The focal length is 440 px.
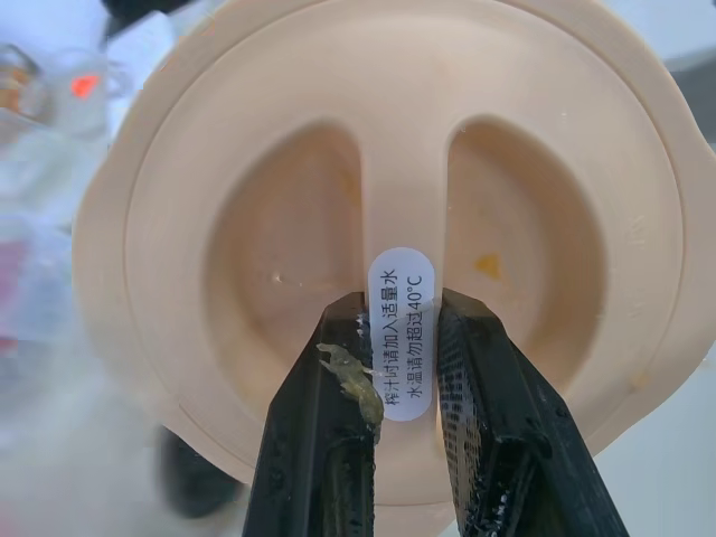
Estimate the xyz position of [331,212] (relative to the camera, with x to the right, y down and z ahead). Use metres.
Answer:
(-0.005, -0.013, 0.097)

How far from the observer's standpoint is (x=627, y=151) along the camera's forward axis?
0.086 meters

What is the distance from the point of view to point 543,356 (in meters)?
0.105

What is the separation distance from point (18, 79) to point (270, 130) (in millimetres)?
630

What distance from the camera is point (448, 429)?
85 mm

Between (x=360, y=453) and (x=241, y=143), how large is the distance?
0.059 m

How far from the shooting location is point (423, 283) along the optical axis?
0.281ft

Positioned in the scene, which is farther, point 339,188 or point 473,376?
point 339,188

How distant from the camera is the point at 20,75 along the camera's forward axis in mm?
533

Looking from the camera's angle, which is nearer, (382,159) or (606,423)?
(382,159)

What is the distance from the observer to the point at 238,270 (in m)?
0.100

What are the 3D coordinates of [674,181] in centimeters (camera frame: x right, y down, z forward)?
(6.6, -1.9, 8.9)

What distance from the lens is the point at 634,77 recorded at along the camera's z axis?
8.4cm

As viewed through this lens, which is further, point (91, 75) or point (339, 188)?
point (91, 75)

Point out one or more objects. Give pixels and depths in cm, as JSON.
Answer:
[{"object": "blender lid", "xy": [279, 224], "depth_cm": 10.0}, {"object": "white sticker", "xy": [403, 336], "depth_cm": 8.9}]

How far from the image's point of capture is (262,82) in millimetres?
80

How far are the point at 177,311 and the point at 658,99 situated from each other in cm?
10.7
